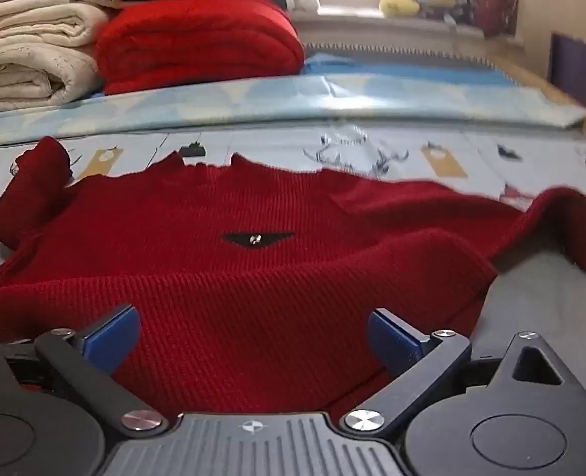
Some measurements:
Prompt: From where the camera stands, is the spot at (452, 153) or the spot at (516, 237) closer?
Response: The spot at (516, 237) is in front.

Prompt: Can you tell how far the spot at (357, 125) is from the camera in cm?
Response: The depth is 73.2 centimeters.

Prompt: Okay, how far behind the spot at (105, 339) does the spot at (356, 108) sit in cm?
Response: Depth difference is 65.8 centimeters.

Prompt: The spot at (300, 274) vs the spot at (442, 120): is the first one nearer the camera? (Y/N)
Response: Y.

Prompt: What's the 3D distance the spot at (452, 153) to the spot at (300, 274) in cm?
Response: Just about 47.0 centimeters.

